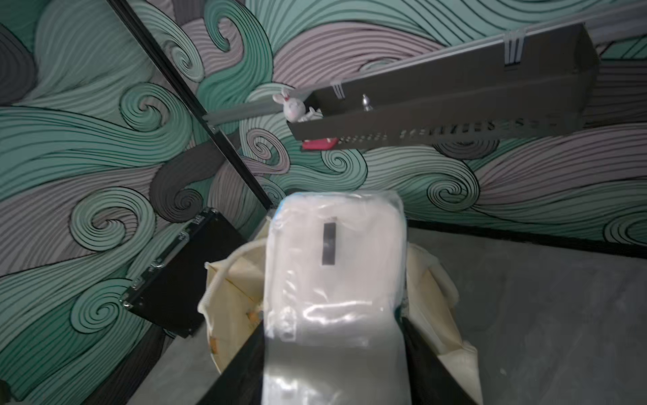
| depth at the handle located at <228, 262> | 35 cm. |
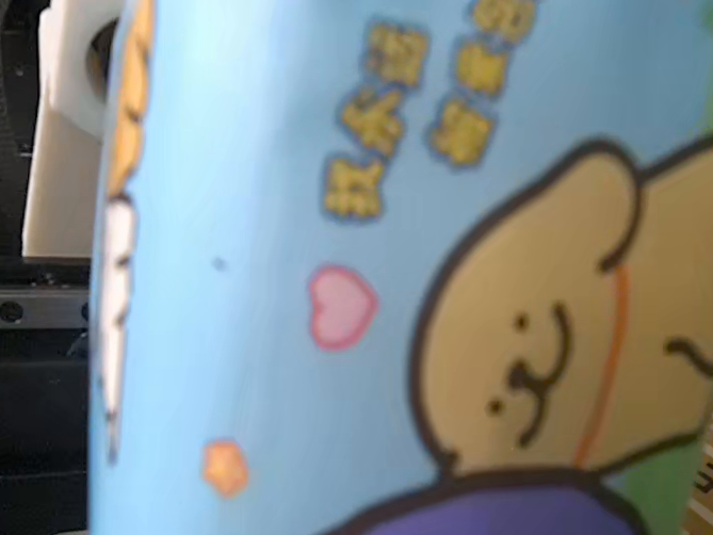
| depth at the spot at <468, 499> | 5 cm. |
